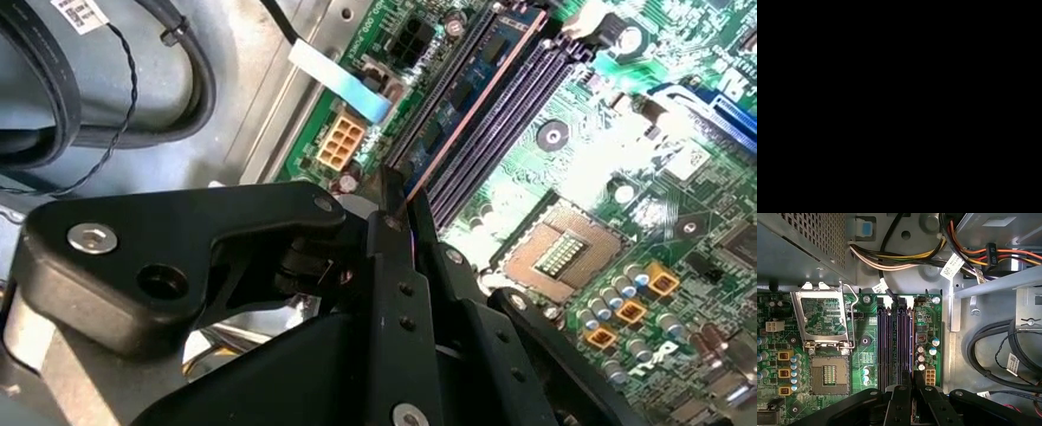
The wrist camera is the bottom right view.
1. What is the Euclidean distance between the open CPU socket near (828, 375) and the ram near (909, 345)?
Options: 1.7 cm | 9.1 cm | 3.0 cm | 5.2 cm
9.1 cm
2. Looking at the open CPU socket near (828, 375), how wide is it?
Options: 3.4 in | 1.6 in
1.6 in
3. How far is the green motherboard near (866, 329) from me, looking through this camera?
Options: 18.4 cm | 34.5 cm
18.4 cm
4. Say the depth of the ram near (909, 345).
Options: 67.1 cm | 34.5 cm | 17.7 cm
17.7 cm
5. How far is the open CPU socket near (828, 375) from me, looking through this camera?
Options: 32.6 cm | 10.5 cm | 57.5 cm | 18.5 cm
18.5 cm
